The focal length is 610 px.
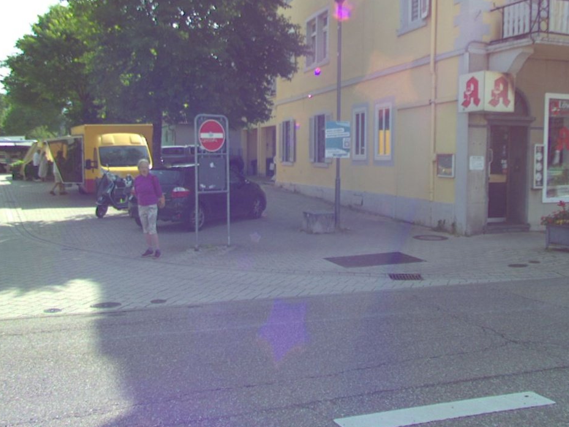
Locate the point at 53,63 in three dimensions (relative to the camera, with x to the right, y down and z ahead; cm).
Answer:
(-1135, -718, 2938)

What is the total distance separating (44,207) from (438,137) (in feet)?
47.2

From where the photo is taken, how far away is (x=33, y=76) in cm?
3018

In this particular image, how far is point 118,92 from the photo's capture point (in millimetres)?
18362

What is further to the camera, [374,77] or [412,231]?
[374,77]

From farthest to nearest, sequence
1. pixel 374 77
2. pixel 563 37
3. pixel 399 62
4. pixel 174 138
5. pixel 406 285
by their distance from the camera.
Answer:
pixel 174 138, pixel 374 77, pixel 399 62, pixel 563 37, pixel 406 285

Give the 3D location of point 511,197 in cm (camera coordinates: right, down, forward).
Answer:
(653, -47, 1776)

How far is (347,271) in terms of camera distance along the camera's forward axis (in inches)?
409

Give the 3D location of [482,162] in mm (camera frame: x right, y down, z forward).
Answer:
(4386, -1118, 13621)

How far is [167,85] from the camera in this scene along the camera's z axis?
1610cm

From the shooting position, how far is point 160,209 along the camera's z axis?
11.1 metres

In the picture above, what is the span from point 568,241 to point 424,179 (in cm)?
433

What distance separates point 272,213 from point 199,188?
508 cm

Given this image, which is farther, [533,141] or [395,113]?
[395,113]

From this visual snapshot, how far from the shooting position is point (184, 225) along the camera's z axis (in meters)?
13.7

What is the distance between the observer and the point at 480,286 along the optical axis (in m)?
9.27

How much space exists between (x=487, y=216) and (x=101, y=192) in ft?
33.5

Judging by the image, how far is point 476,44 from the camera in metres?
13.3

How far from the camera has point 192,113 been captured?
16.9 metres

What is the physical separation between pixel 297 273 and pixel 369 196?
8.32 metres

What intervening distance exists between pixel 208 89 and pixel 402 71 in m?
5.12

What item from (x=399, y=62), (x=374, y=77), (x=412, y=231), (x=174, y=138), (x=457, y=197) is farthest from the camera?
(x=174, y=138)

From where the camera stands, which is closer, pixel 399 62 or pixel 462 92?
pixel 462 92
